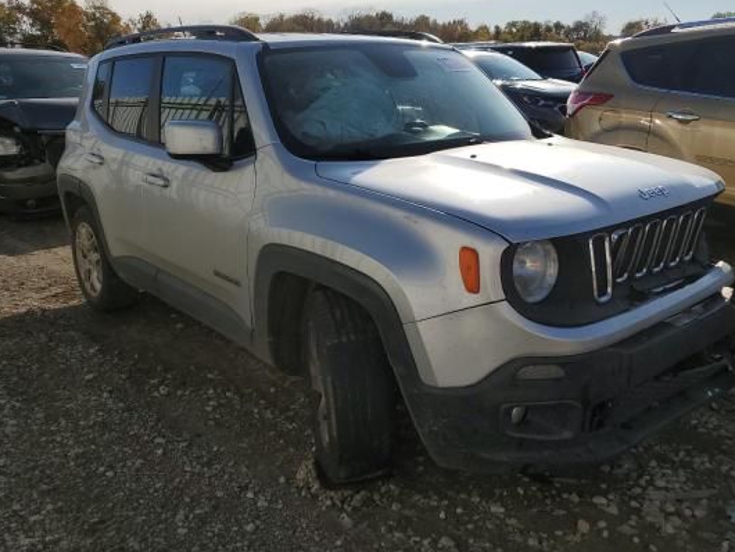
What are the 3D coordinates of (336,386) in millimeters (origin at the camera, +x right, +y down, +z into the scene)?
(-116, 412, 2738)

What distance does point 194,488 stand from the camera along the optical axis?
307 cm

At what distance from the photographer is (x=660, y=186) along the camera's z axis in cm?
282

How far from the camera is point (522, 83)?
32.3ft

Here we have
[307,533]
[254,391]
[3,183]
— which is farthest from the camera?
[3,183]

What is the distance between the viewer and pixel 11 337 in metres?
4.76

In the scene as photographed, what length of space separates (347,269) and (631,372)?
1.05 meters

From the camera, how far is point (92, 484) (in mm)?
3135

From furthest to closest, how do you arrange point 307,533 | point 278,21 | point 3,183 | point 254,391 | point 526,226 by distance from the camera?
point 278,21 → point 3,183 → point 254,391 → point 307,533 → point 526,226

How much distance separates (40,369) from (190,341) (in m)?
0.85

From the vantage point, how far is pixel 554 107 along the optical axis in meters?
9.17

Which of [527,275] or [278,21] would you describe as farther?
[278,21]

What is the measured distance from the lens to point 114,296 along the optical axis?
16.2 feet

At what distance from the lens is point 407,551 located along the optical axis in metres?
2.65

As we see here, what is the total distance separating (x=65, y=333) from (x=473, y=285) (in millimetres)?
3417

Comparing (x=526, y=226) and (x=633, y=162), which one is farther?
(x=633, y=162)

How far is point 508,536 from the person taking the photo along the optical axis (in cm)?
269

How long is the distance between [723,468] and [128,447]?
2.62 metres

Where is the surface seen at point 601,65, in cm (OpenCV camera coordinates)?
(205, -185, 626)

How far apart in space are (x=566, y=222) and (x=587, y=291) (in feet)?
0.86

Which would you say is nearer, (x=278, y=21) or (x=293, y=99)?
(x=293, y=99)

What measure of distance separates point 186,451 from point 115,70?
8.45 ft

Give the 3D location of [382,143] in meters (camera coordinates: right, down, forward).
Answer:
(0.07, -0.59, 3.21)
